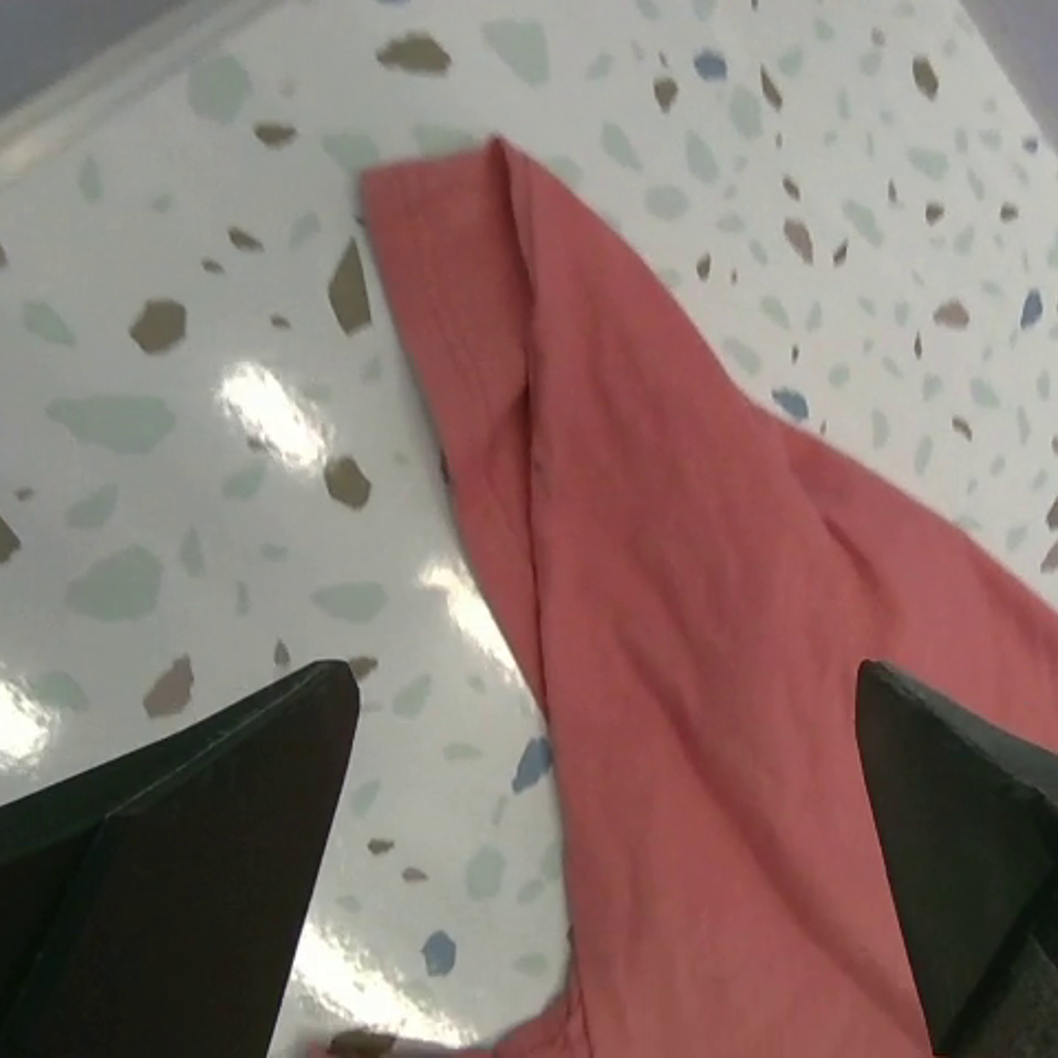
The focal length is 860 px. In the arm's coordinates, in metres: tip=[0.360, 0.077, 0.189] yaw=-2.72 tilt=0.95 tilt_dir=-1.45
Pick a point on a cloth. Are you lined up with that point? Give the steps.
Cloth: at (691, 567)
Where the gripper would land if lowered vertically: (433, 627)
Gap right in the image ~ 0.102 m
Gap up in the image ~ 0.021 m
Image right, in the arm's axes = (cos(yaw), sin(yaw)) = (cos(-2.72), sin(-2.72)) = (-0.912, -0.409)
Image up, in the arm's axes = (-sin(yaw), cos(yaw)) = (0.409, -0.912)
Move = gap right * image right + gap up * image up = 0.102 * (-0.912, -0.409) + 0.021 * (0.409, -0.912) = (-0.084, -0.061) m
New position = tip + move = (0.360, 0.077) + (-0.084, -0.061) = (0.276, 0.016) m
Distance to move = sqrt((-0.084)**2 + (-0.061)**2) = 0.104 m
Lined up (within 0.02 m)? 0.104 >= 0.02, so no
